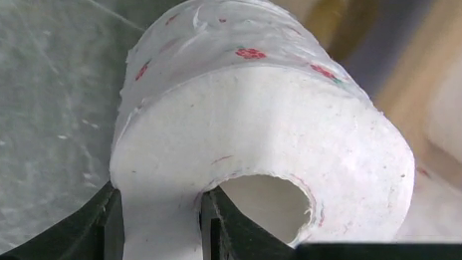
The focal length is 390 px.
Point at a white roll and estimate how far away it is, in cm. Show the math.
Position in the image: (235, 95)
Edges: (114, 183), (364, 93)
Apparent size = √((364 - 114)² + (183 - 93)²) = 266 px
True size ≈ 8.5 cm
Depth = focal length · true size / apparent size = 390 · 8.5 / 266 = 12.5 cm
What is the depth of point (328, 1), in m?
0.312
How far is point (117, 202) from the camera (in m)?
0.119
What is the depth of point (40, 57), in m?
0.394
